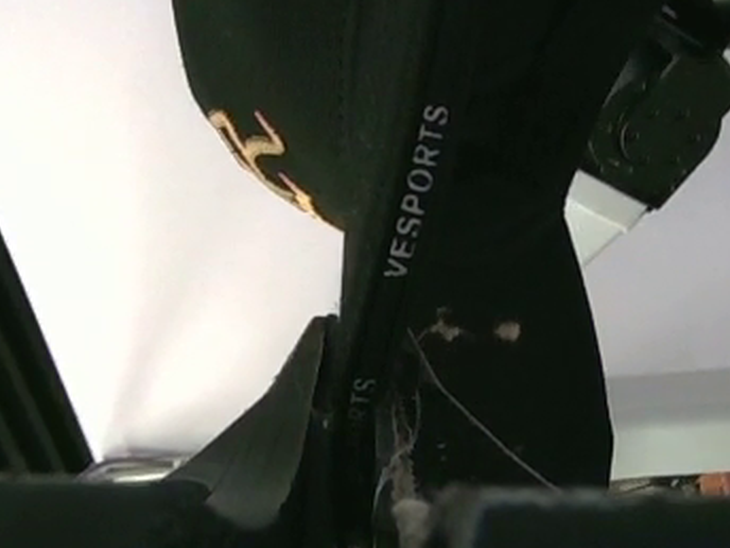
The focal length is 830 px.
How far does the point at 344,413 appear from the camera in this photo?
9.7cm

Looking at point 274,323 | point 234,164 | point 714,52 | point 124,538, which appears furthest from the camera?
point 274,323

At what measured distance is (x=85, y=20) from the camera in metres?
0.773

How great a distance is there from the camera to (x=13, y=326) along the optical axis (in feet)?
8.261

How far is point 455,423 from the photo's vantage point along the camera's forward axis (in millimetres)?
89

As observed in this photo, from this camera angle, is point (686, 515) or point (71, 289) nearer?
point (686, 515)

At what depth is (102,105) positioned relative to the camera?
0.819m

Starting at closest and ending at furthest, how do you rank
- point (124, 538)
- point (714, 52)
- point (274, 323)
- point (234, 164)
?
point (124, 538), point (714, 52), point (234, 164), point (274, 323)

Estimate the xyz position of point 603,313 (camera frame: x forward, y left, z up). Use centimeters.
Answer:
(85.6, -24.4, -3.9)

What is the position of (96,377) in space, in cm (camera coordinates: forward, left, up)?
(101.5, 32.5, -12.3)

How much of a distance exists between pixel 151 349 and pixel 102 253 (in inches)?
5.20

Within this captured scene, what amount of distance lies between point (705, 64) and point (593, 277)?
0.491 meters

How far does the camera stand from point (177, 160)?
33.14 inches

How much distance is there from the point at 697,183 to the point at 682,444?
34.3 cm

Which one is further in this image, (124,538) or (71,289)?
(71,289)

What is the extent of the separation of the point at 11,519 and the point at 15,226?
0.959 meters

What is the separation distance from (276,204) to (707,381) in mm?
469

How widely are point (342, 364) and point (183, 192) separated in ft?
2.564

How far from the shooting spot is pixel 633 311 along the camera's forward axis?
33.48 inches

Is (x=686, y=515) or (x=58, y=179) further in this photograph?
(x=58, y=179)

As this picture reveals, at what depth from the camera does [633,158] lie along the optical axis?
38.6 cm

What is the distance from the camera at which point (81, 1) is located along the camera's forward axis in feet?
2.504

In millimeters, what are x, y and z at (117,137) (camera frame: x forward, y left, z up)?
(836, 252, 140)
